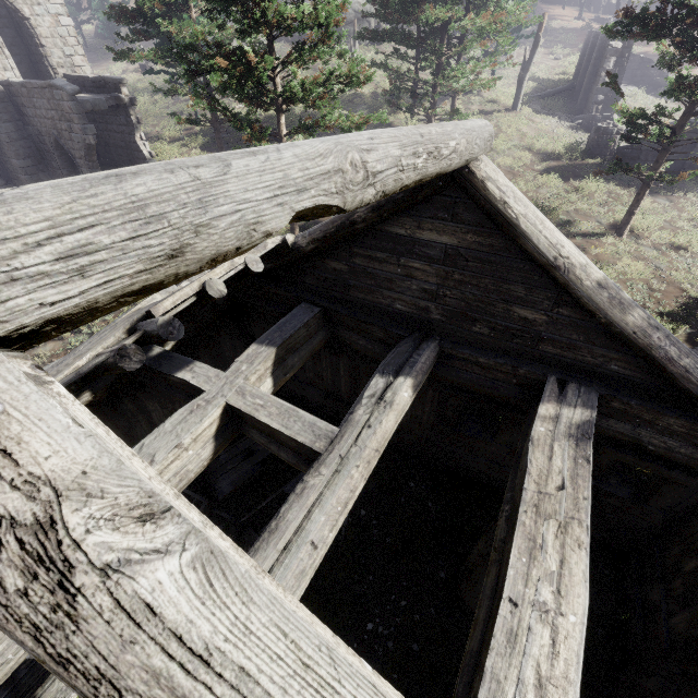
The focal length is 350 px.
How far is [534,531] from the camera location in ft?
10.8

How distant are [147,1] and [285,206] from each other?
17.6 meters

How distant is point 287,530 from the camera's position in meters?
3.35

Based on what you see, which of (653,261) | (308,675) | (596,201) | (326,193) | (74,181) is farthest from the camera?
(596,201)

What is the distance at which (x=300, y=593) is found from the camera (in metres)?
3.12

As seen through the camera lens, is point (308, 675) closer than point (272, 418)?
Yes

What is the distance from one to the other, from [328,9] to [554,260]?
858cm

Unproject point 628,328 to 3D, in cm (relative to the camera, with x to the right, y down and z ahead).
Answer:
(323, -23, 404)

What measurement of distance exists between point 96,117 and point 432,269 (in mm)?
25235

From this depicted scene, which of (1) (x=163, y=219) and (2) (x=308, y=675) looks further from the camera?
(1) (x=163, y=219)

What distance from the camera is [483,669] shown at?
8.63 feet

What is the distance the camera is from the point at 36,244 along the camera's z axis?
1006mm

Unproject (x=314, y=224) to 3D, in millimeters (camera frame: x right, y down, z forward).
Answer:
(-1453, -5283, 14766)

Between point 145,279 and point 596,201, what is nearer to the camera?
point 145,279

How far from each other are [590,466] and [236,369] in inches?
177

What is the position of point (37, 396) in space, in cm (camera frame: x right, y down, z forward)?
(-86, 13, 97)

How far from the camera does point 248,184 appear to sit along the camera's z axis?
1.54 meters

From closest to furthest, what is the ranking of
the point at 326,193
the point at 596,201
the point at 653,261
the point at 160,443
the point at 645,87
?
the point at 326,193, the point at 160,443, the point at 653,261, the point at 596,201, the point at 645,87

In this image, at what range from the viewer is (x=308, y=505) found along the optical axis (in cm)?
355

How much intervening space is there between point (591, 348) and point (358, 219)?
140 inches

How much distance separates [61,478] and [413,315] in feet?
16.7

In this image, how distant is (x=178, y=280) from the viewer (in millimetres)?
1472

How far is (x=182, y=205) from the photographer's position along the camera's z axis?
4.34 ft
